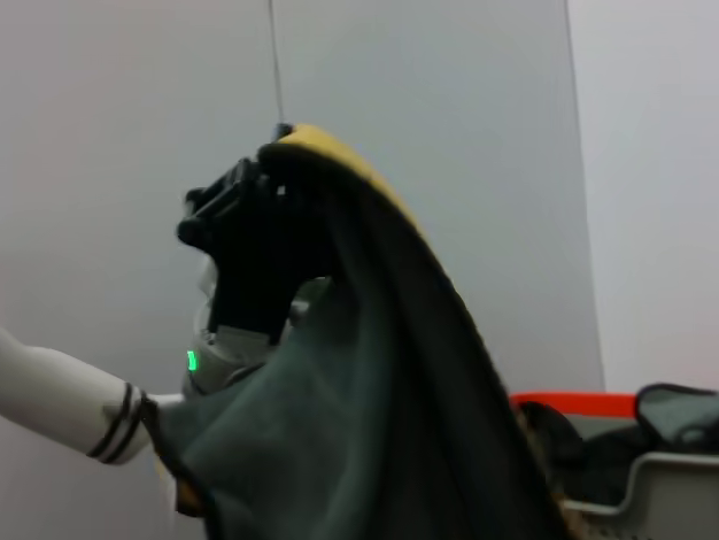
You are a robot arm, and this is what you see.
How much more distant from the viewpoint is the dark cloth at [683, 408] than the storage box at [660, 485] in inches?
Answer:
About 7.6 in
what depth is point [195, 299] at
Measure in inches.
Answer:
About 29.7 in
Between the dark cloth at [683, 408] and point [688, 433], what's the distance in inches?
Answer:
About 2.3 in
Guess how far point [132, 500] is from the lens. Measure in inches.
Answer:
About 28.4 in
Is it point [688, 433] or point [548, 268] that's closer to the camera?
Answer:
Point [688, 433]
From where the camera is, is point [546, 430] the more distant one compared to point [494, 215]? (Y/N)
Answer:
N
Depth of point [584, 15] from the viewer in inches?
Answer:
About 36.3 in
